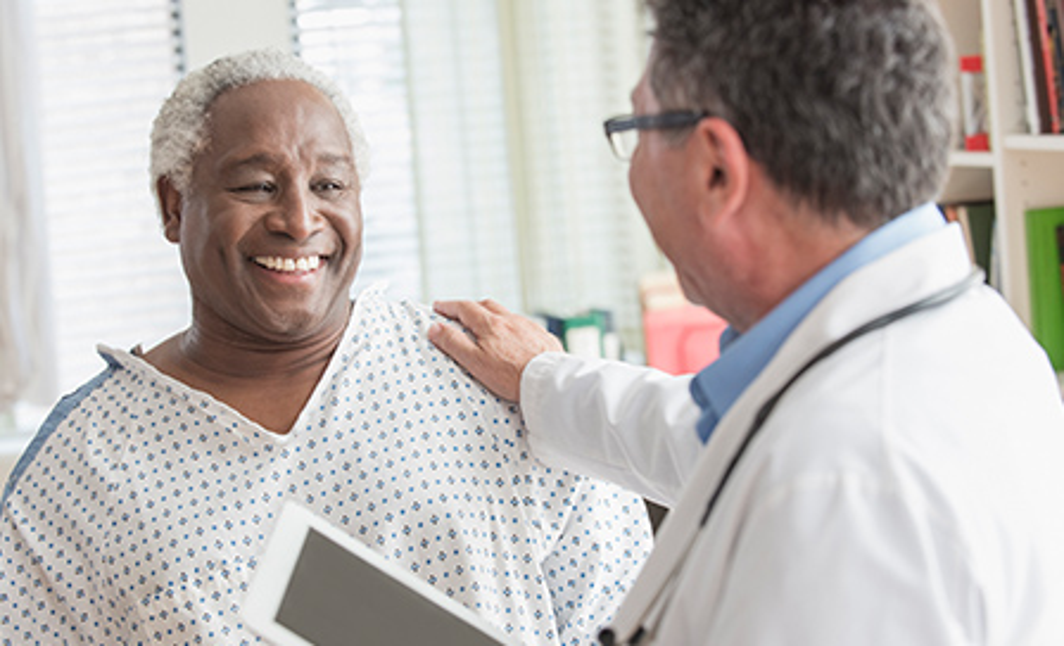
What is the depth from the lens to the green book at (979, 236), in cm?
274.2
